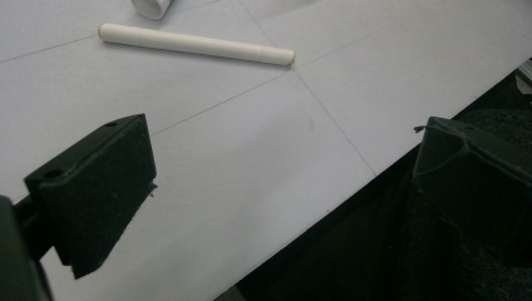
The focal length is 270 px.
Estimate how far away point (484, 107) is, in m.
0.269
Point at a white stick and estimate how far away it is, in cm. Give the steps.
Pixel: (196, 43)
Edges: (98, 31), (294, 57)
Size in pixels = sqrt((294 - 98)^2 + (57 - 31)^2) = 198 px
Real size ≈ 14.6 cm
Depth = focal length * real size / size in pixels = 270 * 14.6 / 198 = 19.9 cm
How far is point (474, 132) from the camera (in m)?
0.075
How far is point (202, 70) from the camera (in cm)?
20.7
